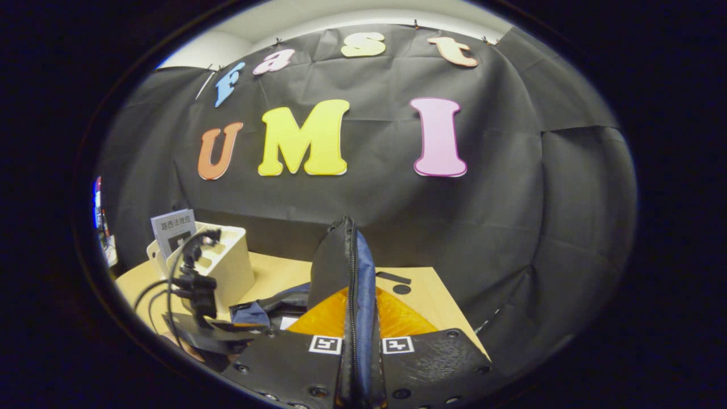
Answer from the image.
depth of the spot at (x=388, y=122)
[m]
0.517 metres
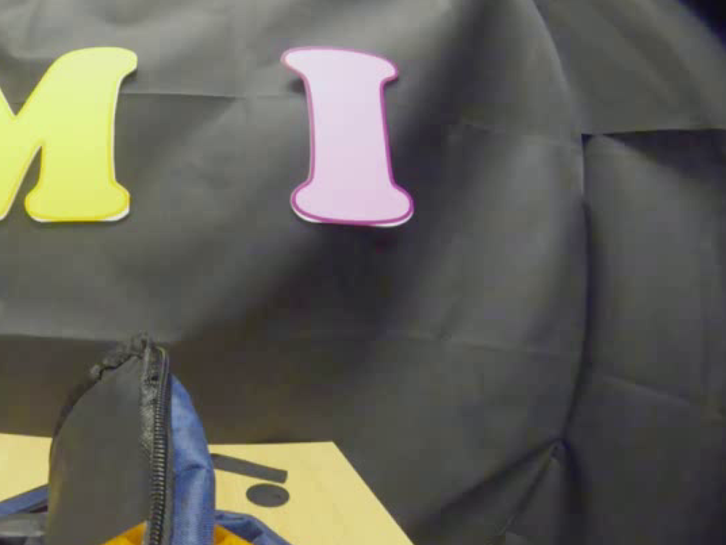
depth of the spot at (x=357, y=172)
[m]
0.592 metres
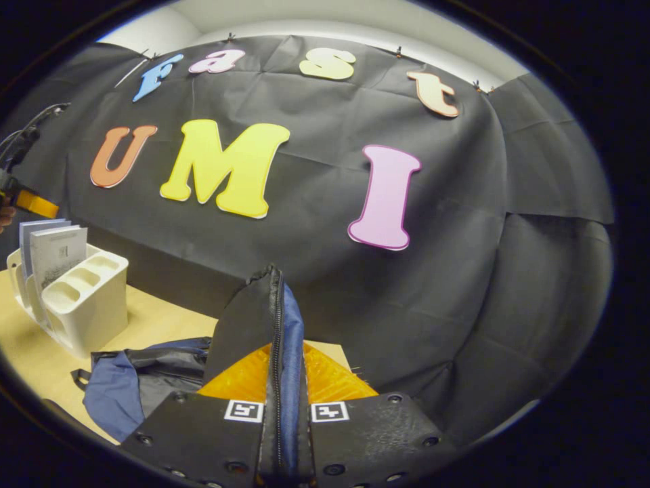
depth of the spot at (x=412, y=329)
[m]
0.584 metres
